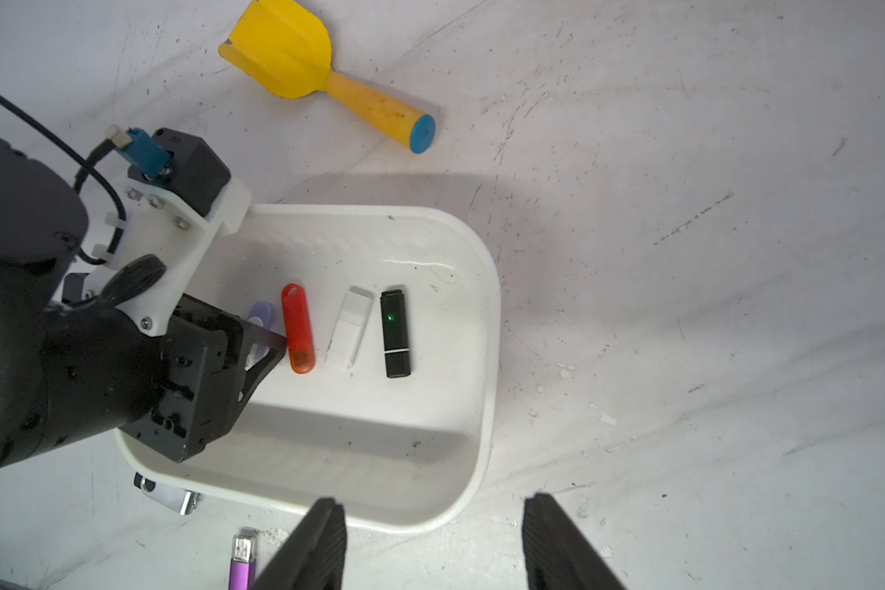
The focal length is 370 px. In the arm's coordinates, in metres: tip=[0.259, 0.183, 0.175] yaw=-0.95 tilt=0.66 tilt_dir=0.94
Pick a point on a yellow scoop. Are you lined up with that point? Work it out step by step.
Yellow scoop: at (318, 68)
Going straight down, the gripper lands at: (478, 443)
Offset right in the image ≈ -0.135 m
Offset up in the image ≈ 0.263 m
Image right, in the arm's axes = (cos(yaw), sin(yaw)) = (cos(-0.95), sin(-0.95)) = (0.582, -0.813)
Image up, in the arm's axes = (-sin(yaw), cos(yaw)) = (0.813, 0.582)
Move = offset right · image right + offset up · image up = -0.135 · (0.582, -0.813) + 0.263 · (0.813, 0.582) = (0.135, 0.263) m
Target = tip + move = (0.259, 0.183) + (0.135, 0.263) = (0.394, 0.446) m
Distance to move = √(0.135² + 0.263²) = 0.296 m
Lined up (within 0.02 m)? 0.296 ≥ 0.02, so no
